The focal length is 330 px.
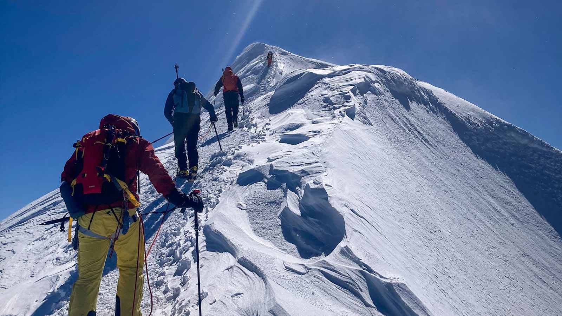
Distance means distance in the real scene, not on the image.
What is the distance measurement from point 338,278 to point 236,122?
836 centimetres

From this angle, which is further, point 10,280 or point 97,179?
point 10,280

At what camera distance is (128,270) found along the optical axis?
324 cm

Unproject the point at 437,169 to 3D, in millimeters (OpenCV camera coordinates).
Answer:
(4901, 358, 10312)

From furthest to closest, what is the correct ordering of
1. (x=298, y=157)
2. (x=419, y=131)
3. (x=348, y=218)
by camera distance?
(x=419, y=131), (x=298, y=157), (x=348, y=218)

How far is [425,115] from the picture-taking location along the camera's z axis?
13266 millimetres

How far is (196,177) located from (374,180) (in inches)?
157

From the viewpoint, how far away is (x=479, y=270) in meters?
6.58

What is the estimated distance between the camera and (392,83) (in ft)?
44.6

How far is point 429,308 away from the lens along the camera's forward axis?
393 cm

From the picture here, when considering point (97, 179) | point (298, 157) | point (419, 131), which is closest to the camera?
point (97, 179)

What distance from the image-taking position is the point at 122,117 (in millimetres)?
3451

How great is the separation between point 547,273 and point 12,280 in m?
11.9

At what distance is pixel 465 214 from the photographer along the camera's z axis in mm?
8867

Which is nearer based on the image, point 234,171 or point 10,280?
point 10,280

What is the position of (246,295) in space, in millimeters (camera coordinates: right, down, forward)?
(-396, 1595, 3801)

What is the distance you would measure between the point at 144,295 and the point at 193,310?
861 mm

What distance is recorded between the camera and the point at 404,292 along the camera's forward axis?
3920mm

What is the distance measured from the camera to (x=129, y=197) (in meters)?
3.19

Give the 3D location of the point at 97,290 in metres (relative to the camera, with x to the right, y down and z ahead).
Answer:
(-1.70, 1.22, 3.04)

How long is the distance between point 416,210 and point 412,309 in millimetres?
3705

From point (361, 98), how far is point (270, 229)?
25.3ft

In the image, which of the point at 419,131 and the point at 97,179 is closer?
the point at 97,179
